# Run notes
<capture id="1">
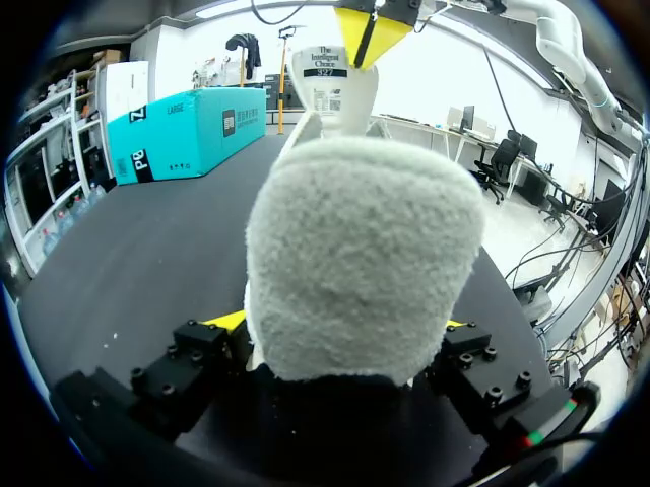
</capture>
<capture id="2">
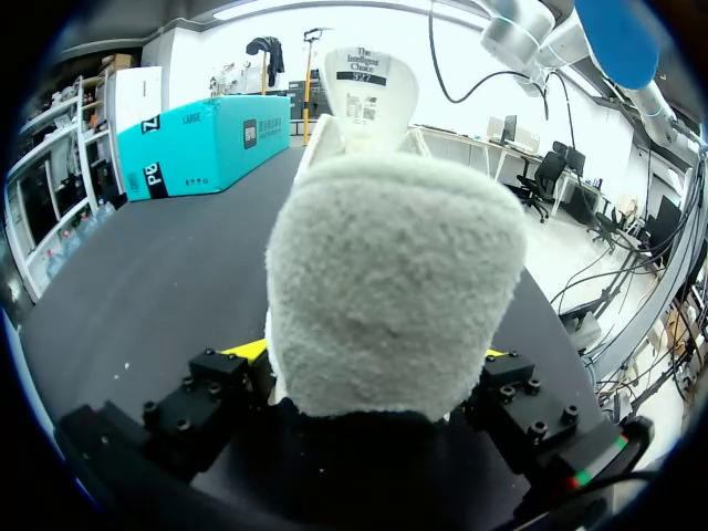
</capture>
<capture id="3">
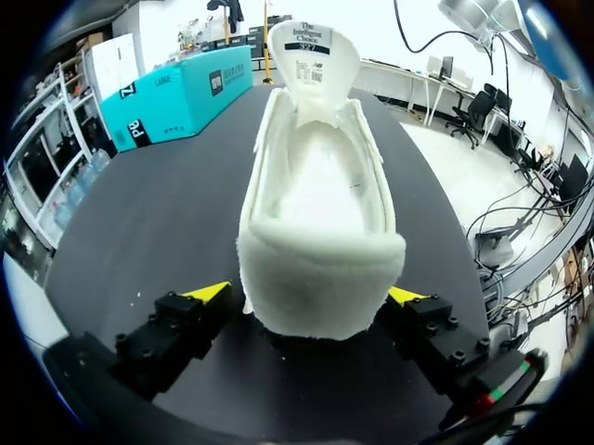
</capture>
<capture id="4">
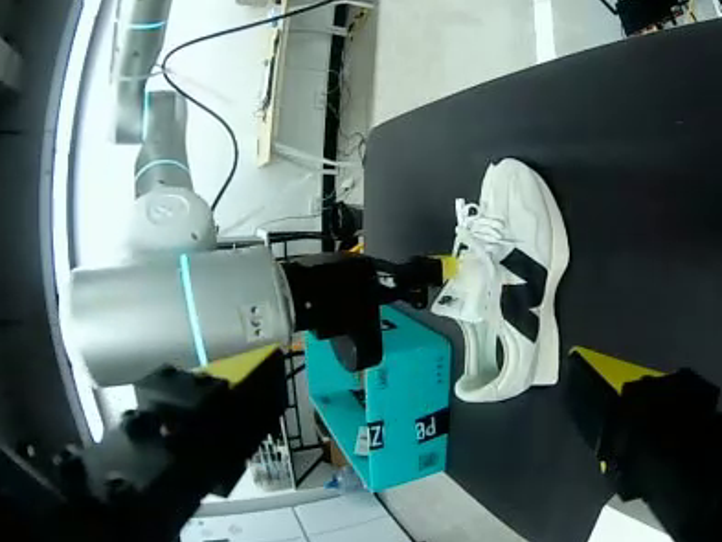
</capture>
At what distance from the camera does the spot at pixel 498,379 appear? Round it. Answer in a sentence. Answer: It's roughly 42 cm from the lens.
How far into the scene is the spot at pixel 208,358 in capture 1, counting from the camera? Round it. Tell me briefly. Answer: 6 cm or so.
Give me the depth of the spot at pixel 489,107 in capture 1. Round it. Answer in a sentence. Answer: The spot at pixel 489,107 in capture 1 sits about 232 cm away.
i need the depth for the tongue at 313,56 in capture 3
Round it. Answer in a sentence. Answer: That's 11 cm.
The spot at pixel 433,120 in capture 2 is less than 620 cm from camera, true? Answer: Yes
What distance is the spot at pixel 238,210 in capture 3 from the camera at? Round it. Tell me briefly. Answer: Looks like 19 cm.
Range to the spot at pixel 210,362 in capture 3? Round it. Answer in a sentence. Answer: It's about 11 cm away.
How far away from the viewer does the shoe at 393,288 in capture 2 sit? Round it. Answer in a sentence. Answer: It's 4 cm away.
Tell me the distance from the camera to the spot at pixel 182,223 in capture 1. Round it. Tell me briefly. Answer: Looks like 20 cm.
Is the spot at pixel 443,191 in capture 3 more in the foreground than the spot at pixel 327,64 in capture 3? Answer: No
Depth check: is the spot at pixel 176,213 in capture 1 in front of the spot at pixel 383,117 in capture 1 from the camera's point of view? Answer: Yes
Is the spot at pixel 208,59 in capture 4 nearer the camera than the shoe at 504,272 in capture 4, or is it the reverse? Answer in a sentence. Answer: The shoe at 504,272 in capture 4 is closest.
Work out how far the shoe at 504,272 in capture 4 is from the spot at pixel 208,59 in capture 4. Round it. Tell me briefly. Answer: Approximately 345 cm.
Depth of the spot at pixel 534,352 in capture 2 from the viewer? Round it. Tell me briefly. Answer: Roughly 13 cm from the viewpoint.
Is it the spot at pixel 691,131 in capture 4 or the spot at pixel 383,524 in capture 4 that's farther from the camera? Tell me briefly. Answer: The spot at pixel 383,524 in capture 4.
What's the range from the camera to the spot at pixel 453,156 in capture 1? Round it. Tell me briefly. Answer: 276 cm or so.
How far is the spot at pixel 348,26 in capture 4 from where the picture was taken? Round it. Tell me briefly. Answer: 313 cm.
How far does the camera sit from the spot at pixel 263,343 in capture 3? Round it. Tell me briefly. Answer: Roughly 12 cm.
